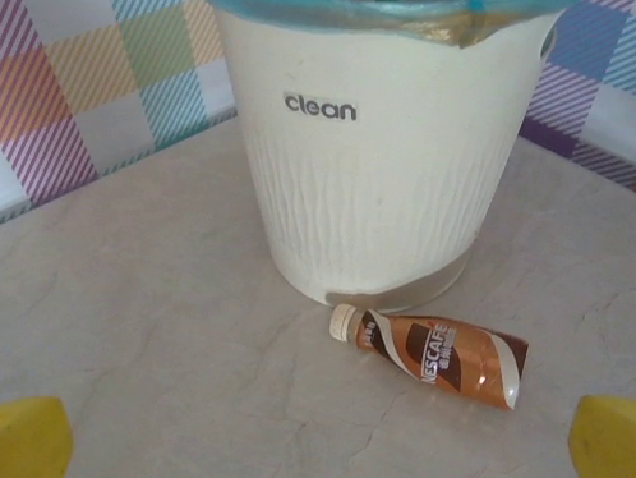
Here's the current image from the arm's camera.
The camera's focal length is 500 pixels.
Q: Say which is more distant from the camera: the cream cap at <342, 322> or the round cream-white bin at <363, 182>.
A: the cream cap
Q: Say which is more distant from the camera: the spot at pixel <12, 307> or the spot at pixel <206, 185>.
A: the spot at pixel <206, 185>
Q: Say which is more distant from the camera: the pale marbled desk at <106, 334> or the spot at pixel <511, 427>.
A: the pale marbled desk at <106, 334>
